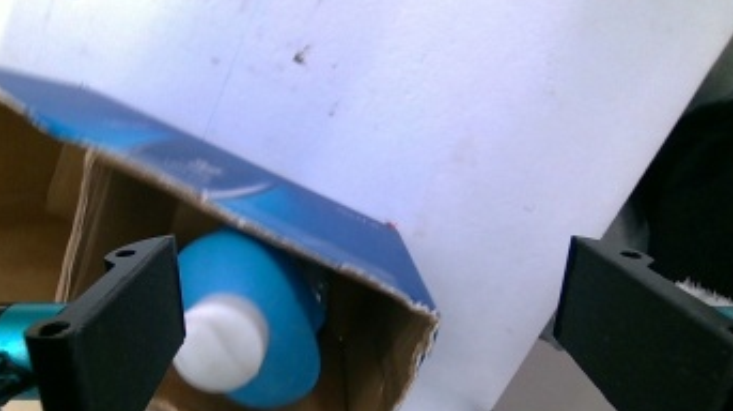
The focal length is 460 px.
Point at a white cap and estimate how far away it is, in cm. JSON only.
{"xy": [216, 341], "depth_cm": 16.2}
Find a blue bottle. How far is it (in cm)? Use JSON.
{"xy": [253, 317], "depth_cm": 16.6}
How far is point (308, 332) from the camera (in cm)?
19.5
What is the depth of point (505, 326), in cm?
36.7
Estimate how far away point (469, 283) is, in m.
0.358
